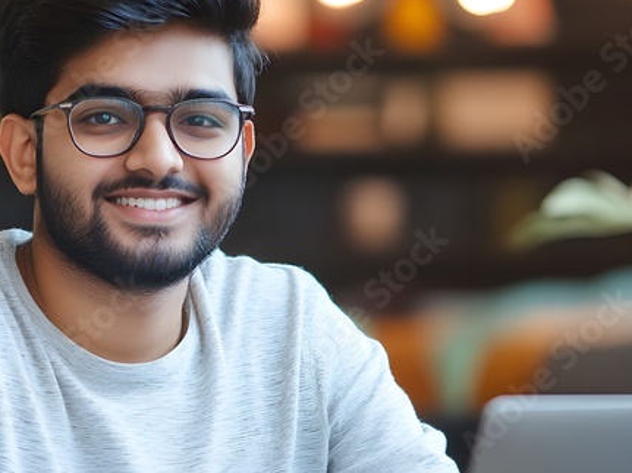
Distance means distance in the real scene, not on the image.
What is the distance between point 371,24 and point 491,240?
92 centimetres

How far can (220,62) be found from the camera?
153 cm

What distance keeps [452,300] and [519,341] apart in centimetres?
50

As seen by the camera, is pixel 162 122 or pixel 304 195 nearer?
pixel 162 122

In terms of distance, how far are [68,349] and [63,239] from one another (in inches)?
4.3

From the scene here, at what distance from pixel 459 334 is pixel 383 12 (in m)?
1.22

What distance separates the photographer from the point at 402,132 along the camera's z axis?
563 cm

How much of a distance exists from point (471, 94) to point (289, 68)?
27.1 inches

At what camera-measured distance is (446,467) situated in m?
1.56

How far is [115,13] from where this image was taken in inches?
57.9

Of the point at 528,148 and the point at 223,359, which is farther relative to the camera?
the point at 528,148

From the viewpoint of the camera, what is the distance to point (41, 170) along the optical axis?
151 centimetres

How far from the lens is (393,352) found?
17.6 feet

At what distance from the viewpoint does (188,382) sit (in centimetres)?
154

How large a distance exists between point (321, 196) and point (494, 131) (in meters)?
0.68

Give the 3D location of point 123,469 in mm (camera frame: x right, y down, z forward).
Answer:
(-186, 226, 1440)

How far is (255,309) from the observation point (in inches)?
64.8

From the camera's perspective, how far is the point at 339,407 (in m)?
1.60

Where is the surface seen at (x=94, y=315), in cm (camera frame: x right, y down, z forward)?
(-23, 8, 152)

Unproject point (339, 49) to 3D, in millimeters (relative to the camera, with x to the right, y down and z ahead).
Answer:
(84, -686, 5526)
